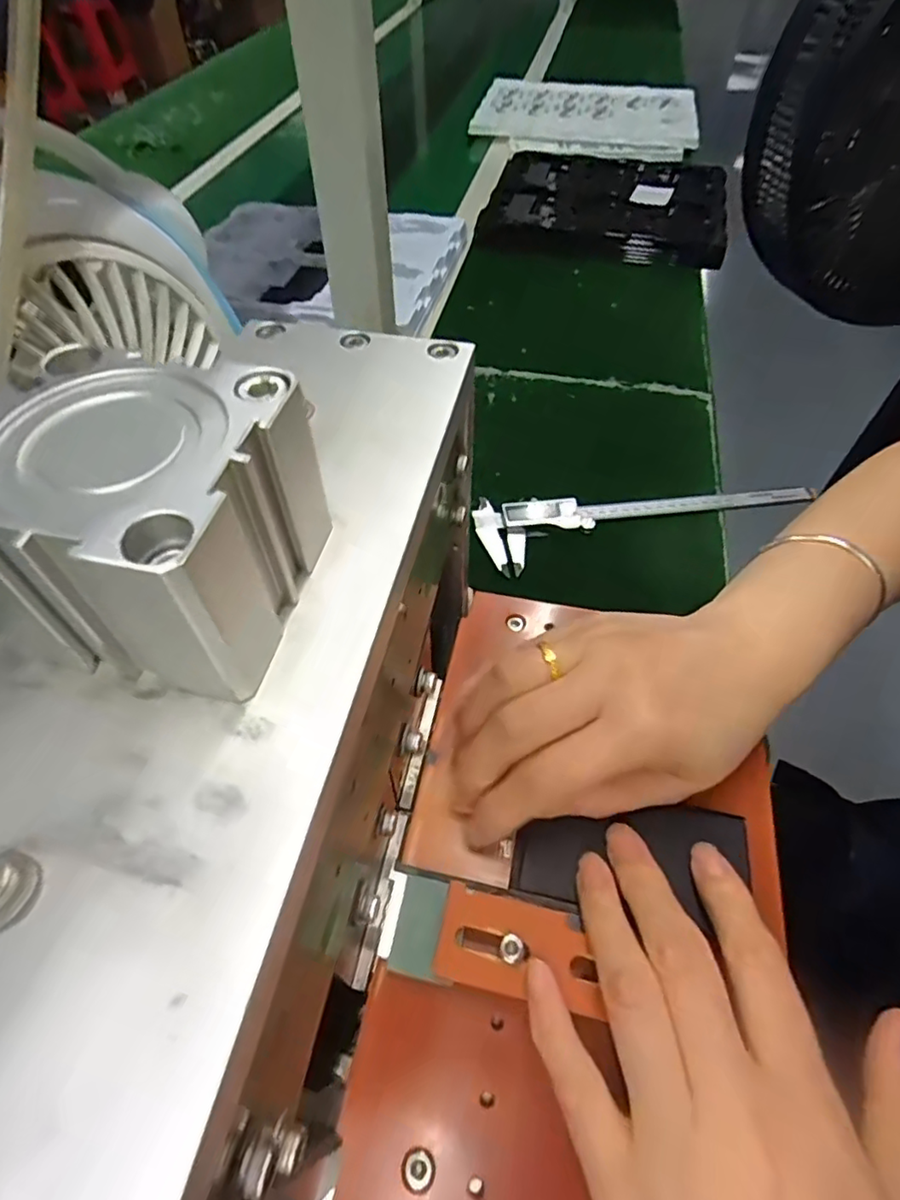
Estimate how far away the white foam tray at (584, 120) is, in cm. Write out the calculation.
Edge pixels: (470, 121), (699, 133)
Actual size: about 40.3 cm
Size in the image = sqrt((699 - 470)^2 + (133 - 121)^2) = 229 px
Focal length: about 600 px
Depth = focal length * actual size / size in the image = 600 * 40.3 / 229 = 105.6 cm
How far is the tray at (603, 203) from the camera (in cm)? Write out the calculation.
Edge pixels: (489, 197), (727, 223)
Actual size: about 34.0 cm
Size in the image = sqrt((727 - 489)^2 + (223 - 197)^2) = 239 px
Depth = focal length * actual size / size in the image = 600 * 34.0 / 239 = 85.4 cm
